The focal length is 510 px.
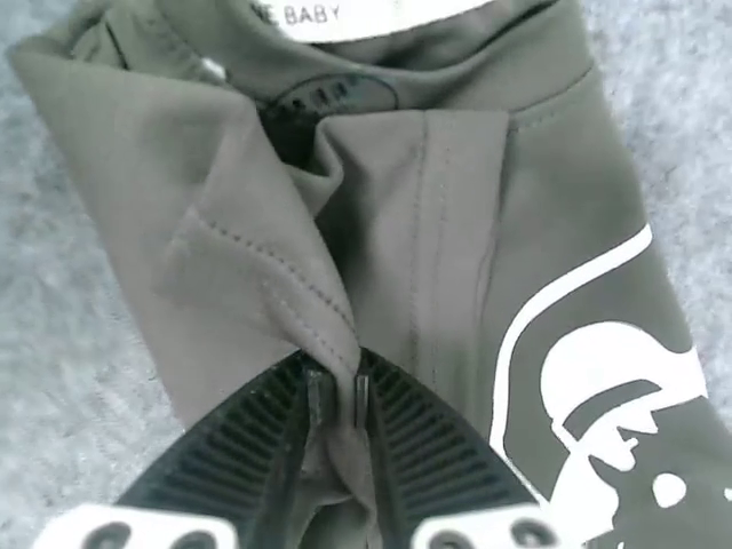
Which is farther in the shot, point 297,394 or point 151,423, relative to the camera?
point 151,423

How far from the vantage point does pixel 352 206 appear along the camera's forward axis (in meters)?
0.13

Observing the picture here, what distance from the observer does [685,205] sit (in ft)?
0.47

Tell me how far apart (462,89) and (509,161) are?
21 mm

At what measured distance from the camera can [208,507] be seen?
79mm

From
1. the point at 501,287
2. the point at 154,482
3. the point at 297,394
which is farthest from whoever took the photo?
the point at 501,287

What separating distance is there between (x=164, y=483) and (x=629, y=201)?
0.398 ft

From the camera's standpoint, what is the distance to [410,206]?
0.13 metres

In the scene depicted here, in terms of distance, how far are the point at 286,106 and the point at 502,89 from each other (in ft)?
0.17

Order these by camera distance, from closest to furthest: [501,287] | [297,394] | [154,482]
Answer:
[154,482] → [297,394] → [501,287]

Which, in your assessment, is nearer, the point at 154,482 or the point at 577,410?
the point at 154,482

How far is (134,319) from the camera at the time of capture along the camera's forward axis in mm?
134

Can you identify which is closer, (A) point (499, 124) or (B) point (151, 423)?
(A) point (499, 124)

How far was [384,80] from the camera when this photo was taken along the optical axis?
11.9cm

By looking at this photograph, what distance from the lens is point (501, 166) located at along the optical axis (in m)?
0.13

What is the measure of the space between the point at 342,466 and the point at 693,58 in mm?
137

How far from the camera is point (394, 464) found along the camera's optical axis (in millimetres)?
91

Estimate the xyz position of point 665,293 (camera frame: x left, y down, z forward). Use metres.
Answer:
(-0.078, 0.005, 0.140)

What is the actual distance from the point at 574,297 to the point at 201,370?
0.10m

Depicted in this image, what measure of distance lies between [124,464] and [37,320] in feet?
0.16

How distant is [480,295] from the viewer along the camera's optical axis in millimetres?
135

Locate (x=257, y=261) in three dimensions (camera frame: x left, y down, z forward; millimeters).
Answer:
(26, -3, 114)

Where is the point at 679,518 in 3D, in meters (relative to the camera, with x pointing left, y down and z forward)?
(-0.092, 0.074, 0.156)
